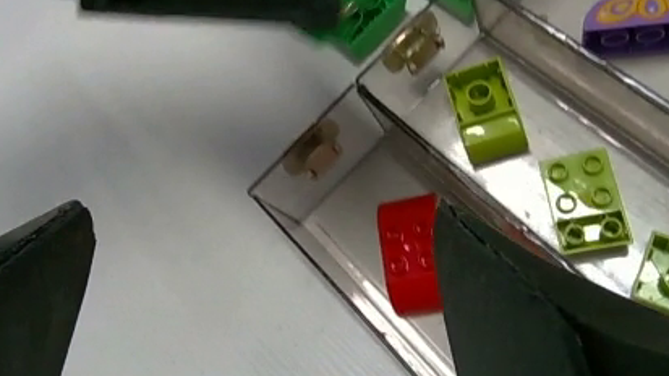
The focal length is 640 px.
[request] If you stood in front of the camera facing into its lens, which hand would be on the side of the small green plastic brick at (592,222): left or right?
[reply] Left.
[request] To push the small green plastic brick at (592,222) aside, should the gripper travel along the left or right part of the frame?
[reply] Right.
